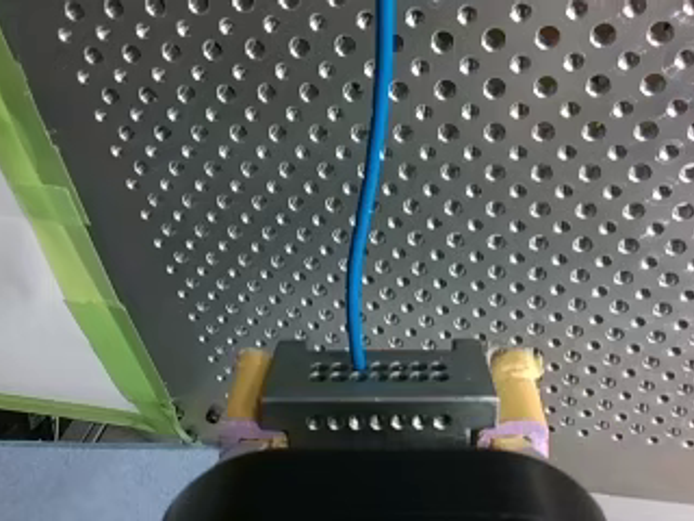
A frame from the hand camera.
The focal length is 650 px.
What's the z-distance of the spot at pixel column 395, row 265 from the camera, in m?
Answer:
It's about 0.345m away.
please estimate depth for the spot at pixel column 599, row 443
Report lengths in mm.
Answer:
About 401mm from the camera.
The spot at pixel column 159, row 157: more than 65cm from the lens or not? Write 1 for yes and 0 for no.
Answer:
0
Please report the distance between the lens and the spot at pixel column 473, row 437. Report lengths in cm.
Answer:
It's 11.0cm away.
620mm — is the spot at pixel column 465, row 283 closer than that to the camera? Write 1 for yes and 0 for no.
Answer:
1
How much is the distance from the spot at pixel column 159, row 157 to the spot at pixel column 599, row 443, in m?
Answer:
I'd say 0.310m.
